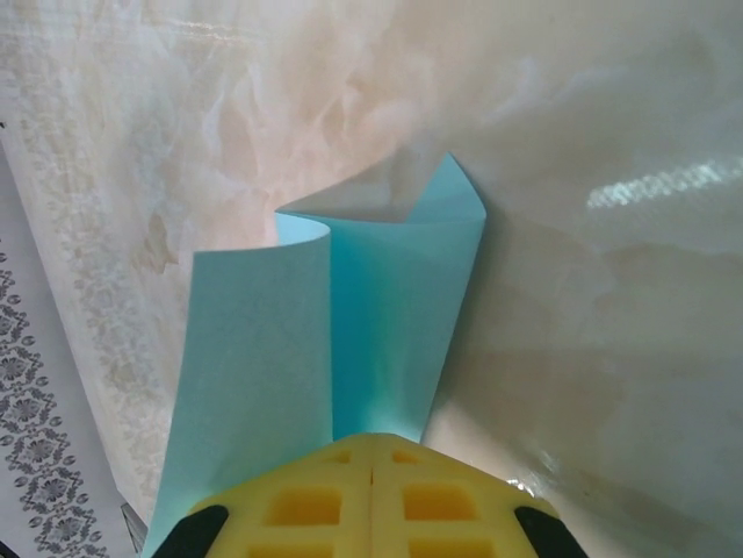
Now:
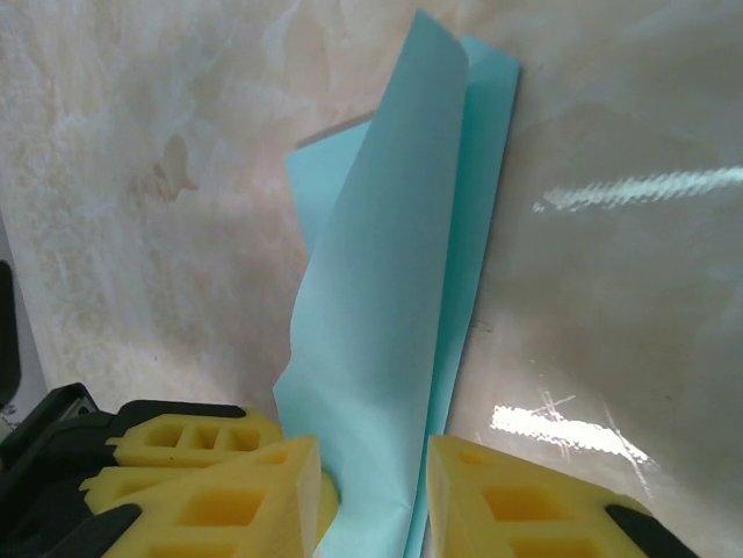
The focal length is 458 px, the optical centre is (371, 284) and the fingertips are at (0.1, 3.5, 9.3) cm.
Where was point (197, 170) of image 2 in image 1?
[175, 245]
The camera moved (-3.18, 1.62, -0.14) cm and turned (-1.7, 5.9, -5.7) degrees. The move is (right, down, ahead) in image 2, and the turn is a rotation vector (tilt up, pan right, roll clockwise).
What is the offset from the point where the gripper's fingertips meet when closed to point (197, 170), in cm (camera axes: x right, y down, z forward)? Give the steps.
Match in image 1: (175, 245)
Lens distortion: small
With the camera's turn undone = (175, 245) rotated by (1.7, -5.9, 5.7) degrees = (122, 206)
Disparity in x = 122 - 197 = -75 px
Pixels from centre = 122 - 371 = -249 px
Depth = (focal length * move right - pixels from centre * move ahead) / disparity = (458 * (-3.18) - (-249) * (-0.14)) / (-75) = (-1456.44 - 34.86) / (-75) = -1491.3 / (-75) = 19.9 cm
Right of the camera = (x - centre x) * depth / focal length = (197 - 371) * 19.9 / 458 = -7.6 cm
Down from the camera = (y - centre y) * depth / focal length = (170 - 284) * 19.9 / 458 = -5.0 cm
From the fingertips = (right, down, depth) - fingertips = (-7.6, -5.0, 19.9) - (0.1, 3.5, 9.3) = (-7.7, -8.5, 10.6) cm
Would closing now pinch that exact spot? no
